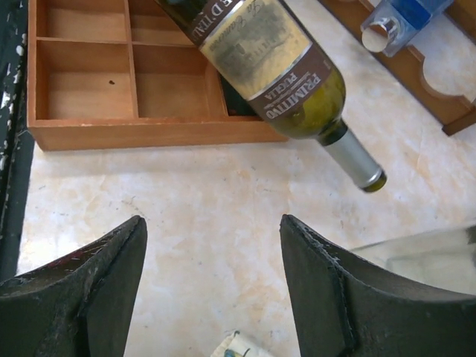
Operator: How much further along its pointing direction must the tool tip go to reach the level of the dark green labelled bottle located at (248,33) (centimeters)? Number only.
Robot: 14.7
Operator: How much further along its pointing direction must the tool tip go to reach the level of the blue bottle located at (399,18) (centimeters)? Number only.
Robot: 31.6
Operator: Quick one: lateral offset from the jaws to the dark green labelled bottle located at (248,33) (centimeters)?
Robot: right 2.4
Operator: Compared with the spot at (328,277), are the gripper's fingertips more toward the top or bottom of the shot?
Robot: top
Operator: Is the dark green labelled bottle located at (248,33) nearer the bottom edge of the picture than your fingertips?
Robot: no
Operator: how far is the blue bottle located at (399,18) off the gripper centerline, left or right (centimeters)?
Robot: right 22.0
